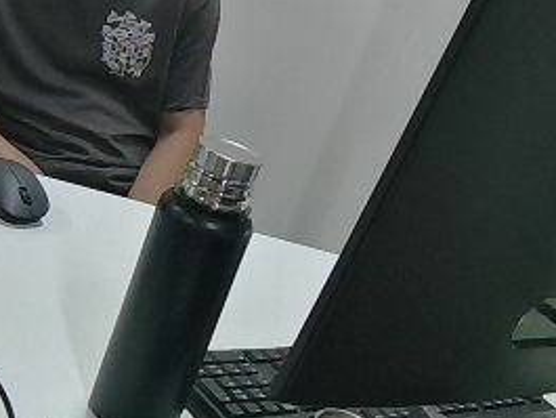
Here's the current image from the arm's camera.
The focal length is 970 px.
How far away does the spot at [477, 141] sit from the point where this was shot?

About 526 millimeters.

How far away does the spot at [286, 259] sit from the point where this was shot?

About 1171 millimeters.

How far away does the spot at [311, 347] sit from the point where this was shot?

About 551 millimeters.

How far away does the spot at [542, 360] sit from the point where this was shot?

About 702 millimeters.

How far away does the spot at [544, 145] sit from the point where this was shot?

About 559 millimeters.

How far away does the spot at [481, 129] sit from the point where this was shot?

About 523 millimeters.

